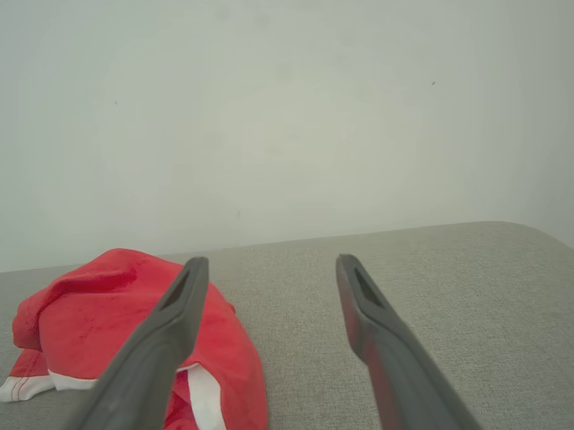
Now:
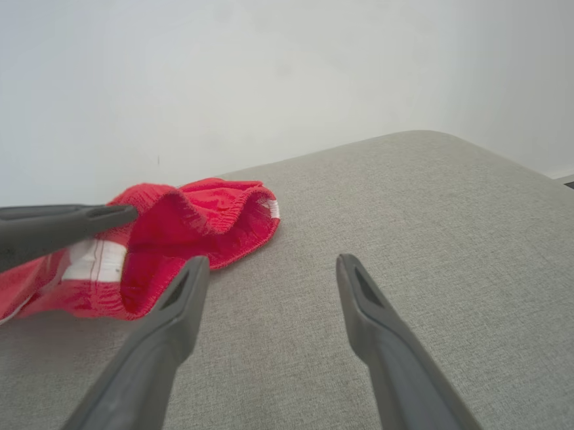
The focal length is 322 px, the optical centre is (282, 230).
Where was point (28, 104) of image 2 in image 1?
[137, 151]
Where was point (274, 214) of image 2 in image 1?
hidden
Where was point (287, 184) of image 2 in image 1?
hidden
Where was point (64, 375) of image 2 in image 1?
out of view
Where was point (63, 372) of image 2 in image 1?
out of view
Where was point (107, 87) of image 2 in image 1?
[208, 145]
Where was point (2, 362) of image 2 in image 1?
hidden
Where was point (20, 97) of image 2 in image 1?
[132, 145]
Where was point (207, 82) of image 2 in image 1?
[297, 150]
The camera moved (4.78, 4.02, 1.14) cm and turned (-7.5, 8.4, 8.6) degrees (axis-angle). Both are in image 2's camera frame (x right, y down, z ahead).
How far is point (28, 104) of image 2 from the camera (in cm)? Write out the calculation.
Same point in image 1: (137, 151)
Lens distortion: too large to triangulate
Depth ≈ 55.1 cm
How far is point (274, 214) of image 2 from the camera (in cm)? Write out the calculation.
Same point in image 1: hidden, so can't triangulate
Depth ≈ 31.2 cm
